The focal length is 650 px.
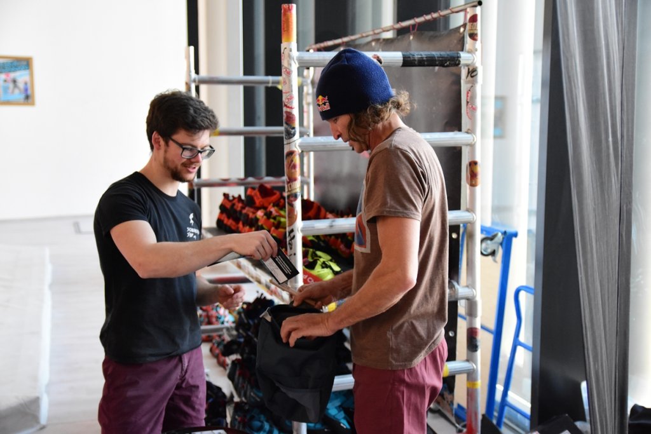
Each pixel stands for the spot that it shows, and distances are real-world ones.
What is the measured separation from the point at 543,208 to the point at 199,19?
6.79m

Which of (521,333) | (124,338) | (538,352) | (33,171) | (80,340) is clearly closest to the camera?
(124,338)

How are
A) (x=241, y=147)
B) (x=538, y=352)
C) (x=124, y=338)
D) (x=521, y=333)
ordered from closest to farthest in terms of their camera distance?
(x=124, y=338) → (x=538, y=352) → (x=521, y=333) → (x=241, y=147)

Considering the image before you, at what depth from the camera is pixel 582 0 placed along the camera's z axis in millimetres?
1616

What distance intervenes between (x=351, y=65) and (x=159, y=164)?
82 cm

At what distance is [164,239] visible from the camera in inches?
79.2

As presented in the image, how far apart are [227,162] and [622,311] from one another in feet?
23.2

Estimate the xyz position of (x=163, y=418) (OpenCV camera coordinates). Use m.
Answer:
(-0.55, 0.68, 2.19)

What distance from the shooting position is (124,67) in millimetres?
10469

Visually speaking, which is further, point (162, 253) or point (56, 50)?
point (56, 50)

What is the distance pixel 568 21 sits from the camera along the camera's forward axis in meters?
1.64

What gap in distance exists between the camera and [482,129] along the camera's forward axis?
11.0 feet

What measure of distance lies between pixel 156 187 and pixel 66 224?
8.51 metres

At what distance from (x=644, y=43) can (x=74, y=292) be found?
5628 millimetres

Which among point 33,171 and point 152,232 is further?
point 33,171

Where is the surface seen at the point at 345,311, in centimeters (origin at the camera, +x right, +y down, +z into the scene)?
(5, 22, 154)

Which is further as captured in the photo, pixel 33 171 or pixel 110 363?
pixel 33 171

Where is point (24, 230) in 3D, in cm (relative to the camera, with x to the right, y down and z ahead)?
(-431, 20, 925)

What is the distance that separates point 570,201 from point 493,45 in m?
1.06

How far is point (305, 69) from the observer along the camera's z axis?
402cm

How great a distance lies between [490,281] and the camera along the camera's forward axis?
3.32 m

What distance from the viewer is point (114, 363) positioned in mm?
2045

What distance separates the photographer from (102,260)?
6.61 feet
